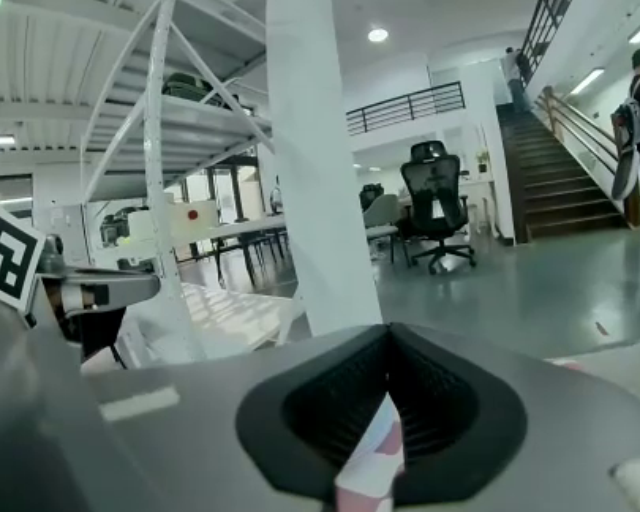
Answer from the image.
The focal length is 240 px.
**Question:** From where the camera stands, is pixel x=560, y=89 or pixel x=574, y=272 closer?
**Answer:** pixel x=574, y=272

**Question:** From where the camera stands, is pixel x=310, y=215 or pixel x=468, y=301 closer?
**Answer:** pixel x=310, y=215

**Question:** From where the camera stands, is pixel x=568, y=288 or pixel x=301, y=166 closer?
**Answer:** pixel x=301, y=166

